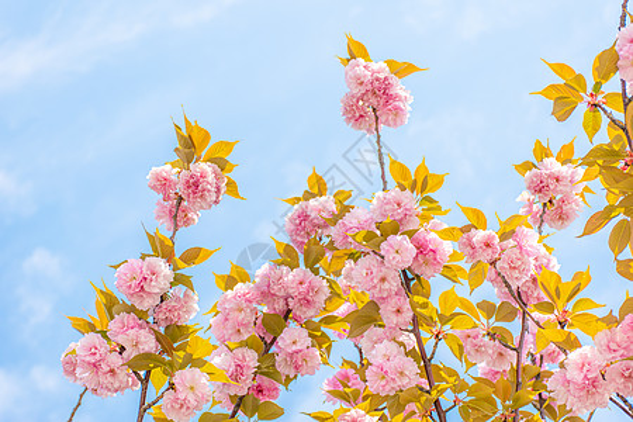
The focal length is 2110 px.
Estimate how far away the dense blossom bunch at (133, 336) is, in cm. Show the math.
Opposite edges: (122, 312), (149, 353)
True size: about 5.2 cm
Apparent size = sqrt((149 - 122)^2 + (353 - 312)^2) = 49 px
Distance from the camera = focal length * true size / apparent size = 2110 * 5.2 / 49 = 223.9 cm
